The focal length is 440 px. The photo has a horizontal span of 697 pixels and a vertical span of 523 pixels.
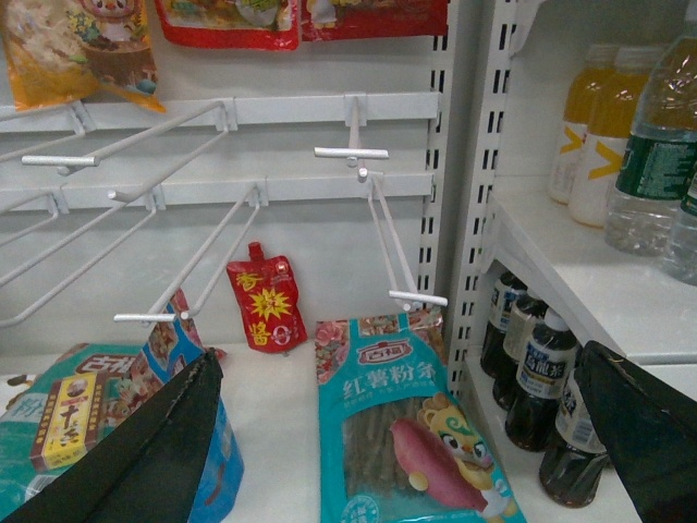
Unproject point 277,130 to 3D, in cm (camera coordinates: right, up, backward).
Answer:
(-9.9, 17.5, -53.2)

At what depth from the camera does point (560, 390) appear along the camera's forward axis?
1.682ft

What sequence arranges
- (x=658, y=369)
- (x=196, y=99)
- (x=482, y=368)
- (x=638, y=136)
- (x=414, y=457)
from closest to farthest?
(x=658, y=369) → (x=638, y=136) → (x=414, y=457) → (x=196, y=99) → (x=482, y=368)

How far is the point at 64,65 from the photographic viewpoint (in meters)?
0.445

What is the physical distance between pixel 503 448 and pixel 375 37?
1.742ft

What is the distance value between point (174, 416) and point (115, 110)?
52.6 centimetres

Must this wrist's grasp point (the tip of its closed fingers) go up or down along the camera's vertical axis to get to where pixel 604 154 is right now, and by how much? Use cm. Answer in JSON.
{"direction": "up", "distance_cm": 14.7}

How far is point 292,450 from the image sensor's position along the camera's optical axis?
1.711 feet

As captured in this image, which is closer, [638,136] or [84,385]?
[638,136]

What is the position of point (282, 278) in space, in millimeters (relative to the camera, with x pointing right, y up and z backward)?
(-110, -8, -640)

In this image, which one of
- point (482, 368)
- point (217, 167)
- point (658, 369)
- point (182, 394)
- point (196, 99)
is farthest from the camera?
point (482, 368)

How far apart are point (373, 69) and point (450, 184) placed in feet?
0.648

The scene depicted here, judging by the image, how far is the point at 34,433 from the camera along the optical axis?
0.469 m

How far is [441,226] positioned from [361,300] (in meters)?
0.168

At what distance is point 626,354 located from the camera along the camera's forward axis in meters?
0.312

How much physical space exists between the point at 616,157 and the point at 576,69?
15.1 cm

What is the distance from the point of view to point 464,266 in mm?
668

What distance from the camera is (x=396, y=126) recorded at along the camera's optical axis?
548mm

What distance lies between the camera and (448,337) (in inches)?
30.05

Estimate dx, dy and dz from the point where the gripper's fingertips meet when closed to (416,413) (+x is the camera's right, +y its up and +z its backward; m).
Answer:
(0.059, -0.140, -0.404)

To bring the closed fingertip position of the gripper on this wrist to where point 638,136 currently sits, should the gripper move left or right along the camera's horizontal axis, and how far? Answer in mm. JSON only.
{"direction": "right", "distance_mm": 248}

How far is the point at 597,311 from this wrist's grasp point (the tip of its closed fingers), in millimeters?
319

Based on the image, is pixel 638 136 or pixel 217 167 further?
pixel 217 167

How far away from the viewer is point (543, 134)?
567 mm

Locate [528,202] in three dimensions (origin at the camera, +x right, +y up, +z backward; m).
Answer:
(0.223, 0.093, -0.570)

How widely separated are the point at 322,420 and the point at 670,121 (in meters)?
0.473
